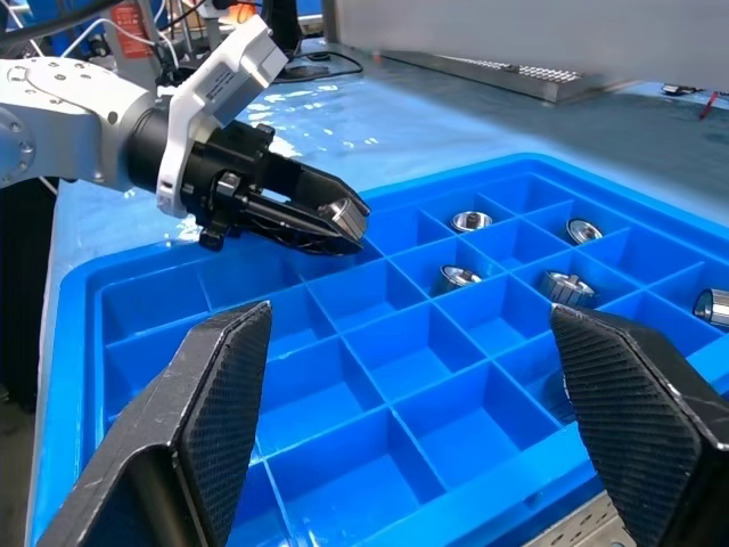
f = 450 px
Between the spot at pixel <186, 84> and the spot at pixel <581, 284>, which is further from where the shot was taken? spot at pixel <581, 284>
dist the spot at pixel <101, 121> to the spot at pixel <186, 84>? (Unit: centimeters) 5.3
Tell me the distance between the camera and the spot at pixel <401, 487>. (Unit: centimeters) 18.8
